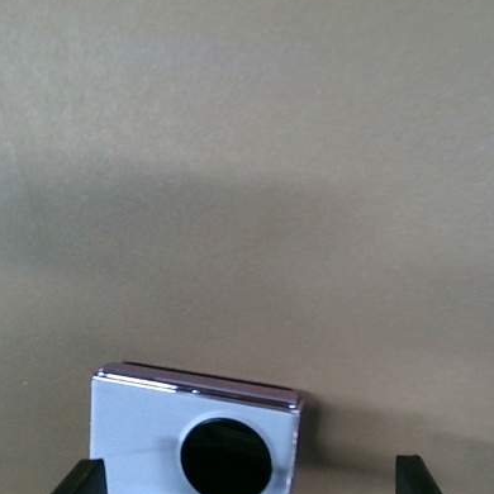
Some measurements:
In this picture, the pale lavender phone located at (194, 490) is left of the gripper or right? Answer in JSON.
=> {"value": "left"}
